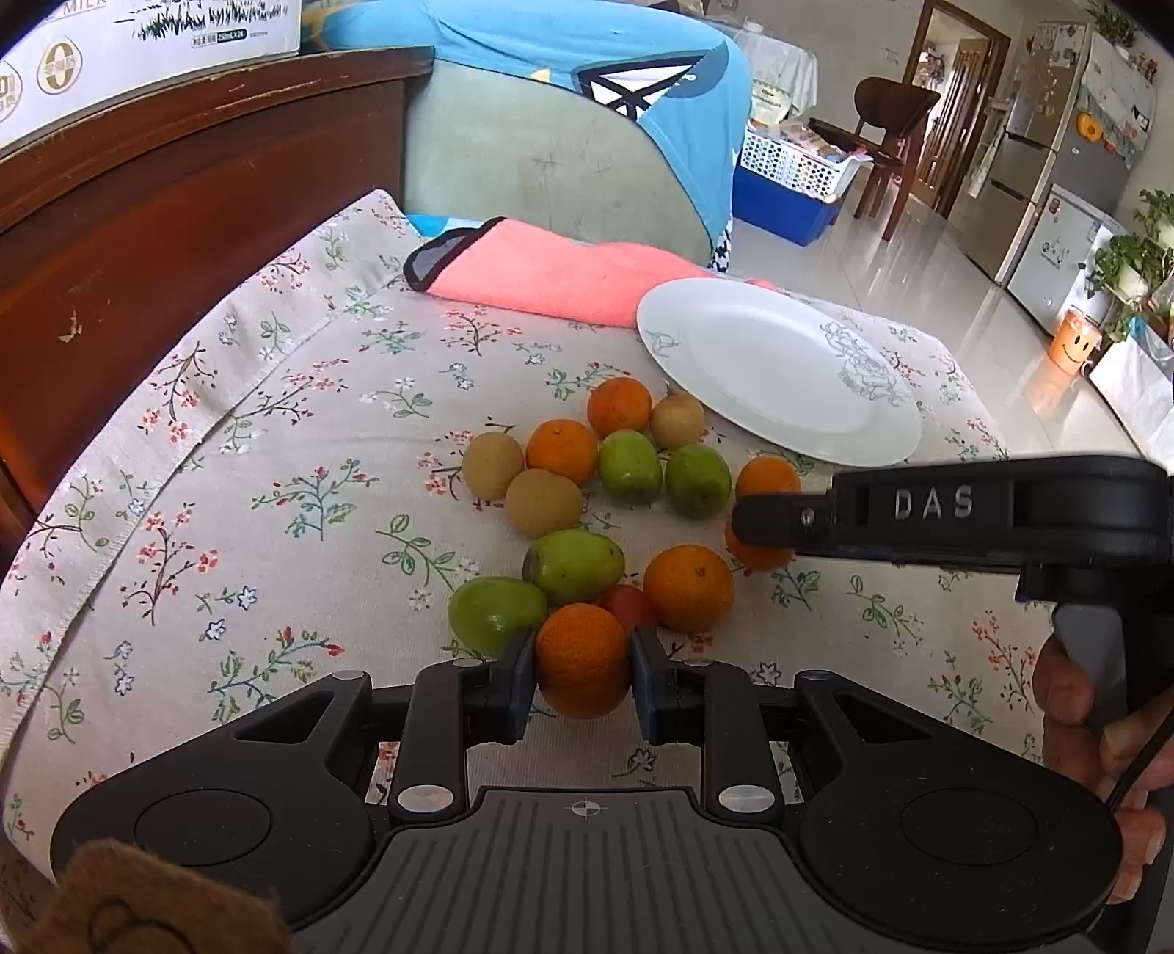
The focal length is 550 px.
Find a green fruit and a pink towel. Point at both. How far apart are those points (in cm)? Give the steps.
Green fruit: at (569, 564), depth ≈ 19.0 cm
Pink towel: at (507, 263), depth ≈ 34.0 cm
Difference across the image ≈ 19.0 cm
Depth difference = 34.0 - 19.0 = 15.0 cm
Distance = √(difference across the image² + depth difference²) = √(19.0² + 15.0²) = 24.2 cm
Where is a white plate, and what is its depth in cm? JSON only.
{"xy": [764, 359], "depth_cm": 34.7}
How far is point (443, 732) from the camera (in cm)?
7.8
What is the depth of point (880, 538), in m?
0.113
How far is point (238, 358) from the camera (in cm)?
25.7
